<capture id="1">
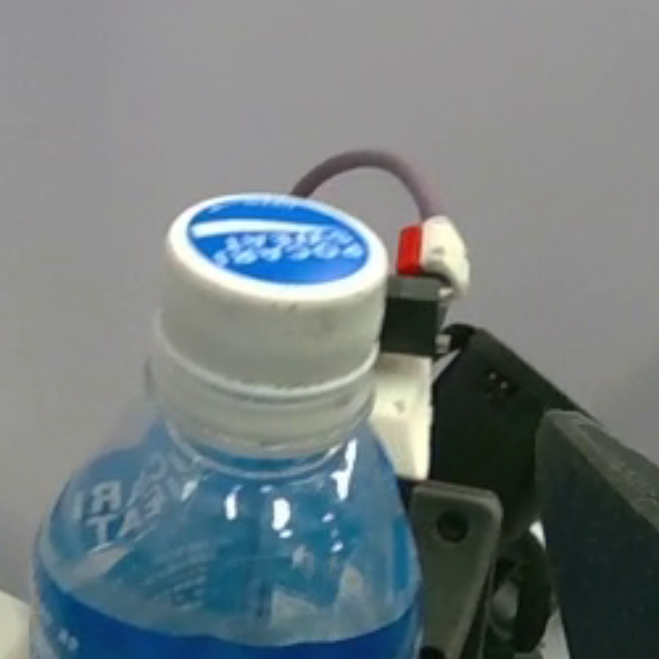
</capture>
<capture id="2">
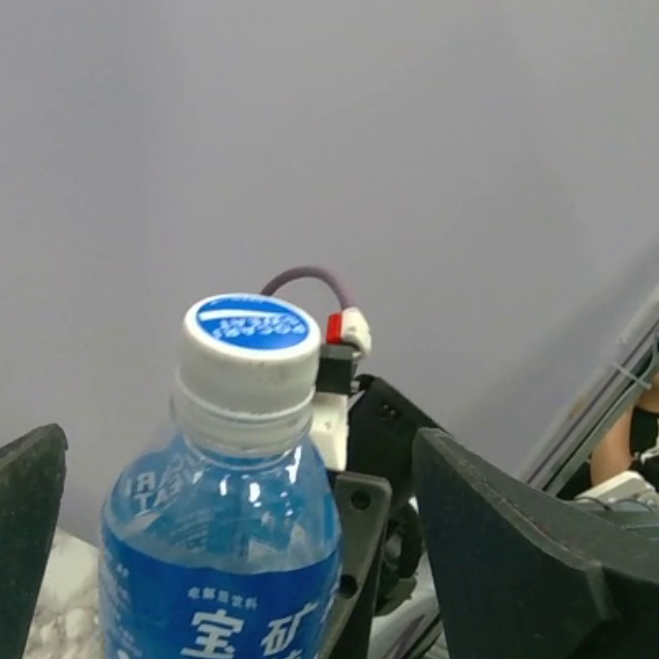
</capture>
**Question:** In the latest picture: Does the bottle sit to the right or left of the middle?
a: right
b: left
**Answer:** b

